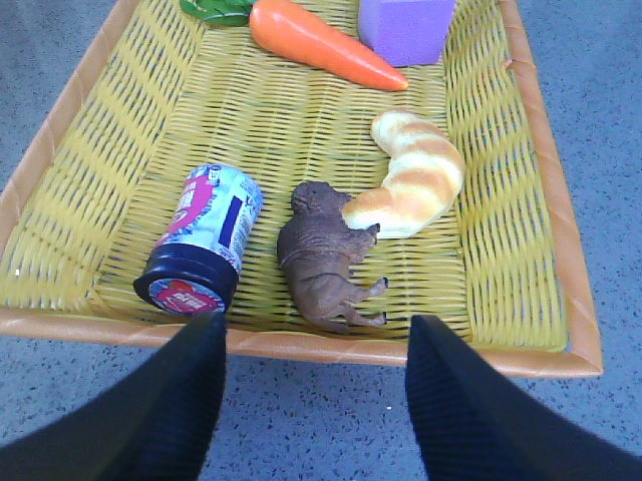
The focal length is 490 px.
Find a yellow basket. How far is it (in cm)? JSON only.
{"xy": [171, 94], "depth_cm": 37.5}
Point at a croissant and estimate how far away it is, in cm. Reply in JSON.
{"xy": [419, 187], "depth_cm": 30.3}
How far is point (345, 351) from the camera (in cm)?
20.7
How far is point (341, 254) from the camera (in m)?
0.28
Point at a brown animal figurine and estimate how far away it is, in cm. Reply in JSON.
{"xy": [317, 248], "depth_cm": 28.2}
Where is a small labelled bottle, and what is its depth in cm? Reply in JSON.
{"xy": [193, 270], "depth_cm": 24.3}
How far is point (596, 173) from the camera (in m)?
0.38
